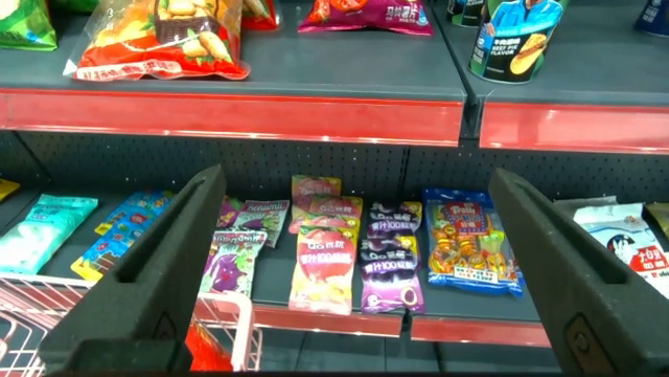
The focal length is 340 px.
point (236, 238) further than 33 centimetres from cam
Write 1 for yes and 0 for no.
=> 1
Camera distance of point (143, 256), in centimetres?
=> 8.7 centimetres
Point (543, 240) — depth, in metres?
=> 0.094 metres
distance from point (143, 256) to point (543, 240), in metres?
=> 0.107 metres
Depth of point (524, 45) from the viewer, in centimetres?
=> 29.7 centimetres
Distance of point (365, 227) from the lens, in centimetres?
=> 71.9 centimetres
